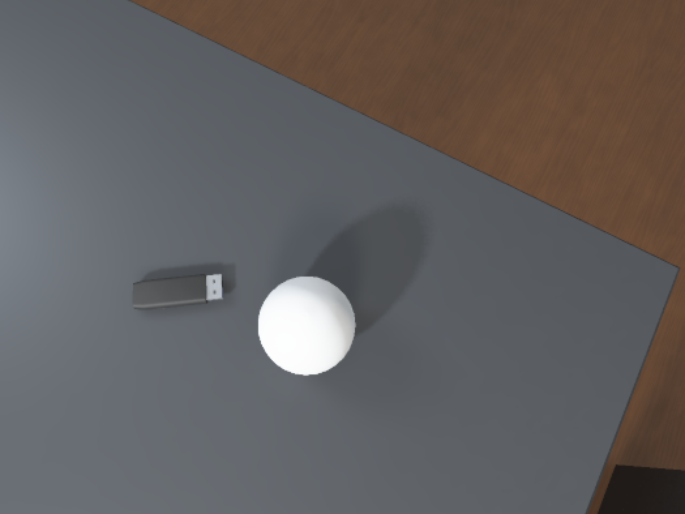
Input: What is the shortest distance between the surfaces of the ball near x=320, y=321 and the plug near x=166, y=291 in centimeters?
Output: 3.0 cm
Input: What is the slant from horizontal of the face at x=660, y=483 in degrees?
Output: 90 deg
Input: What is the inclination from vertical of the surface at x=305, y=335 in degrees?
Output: 67 deg
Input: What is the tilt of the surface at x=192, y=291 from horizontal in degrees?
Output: 0 deg
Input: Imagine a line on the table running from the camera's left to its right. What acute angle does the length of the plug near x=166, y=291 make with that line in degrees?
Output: 7 deg
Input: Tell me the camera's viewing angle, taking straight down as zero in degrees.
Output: 18 deg
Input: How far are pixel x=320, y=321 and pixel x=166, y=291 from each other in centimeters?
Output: 9.9 cm
